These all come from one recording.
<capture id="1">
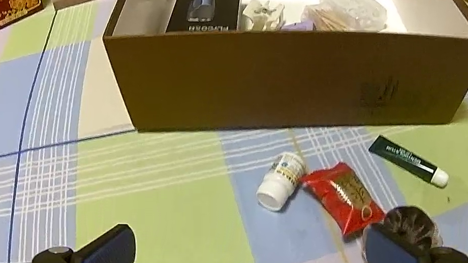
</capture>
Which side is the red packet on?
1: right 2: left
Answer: 1
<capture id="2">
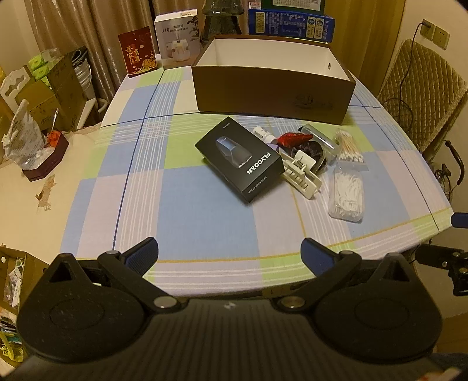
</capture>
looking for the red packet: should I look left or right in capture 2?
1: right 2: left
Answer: 2
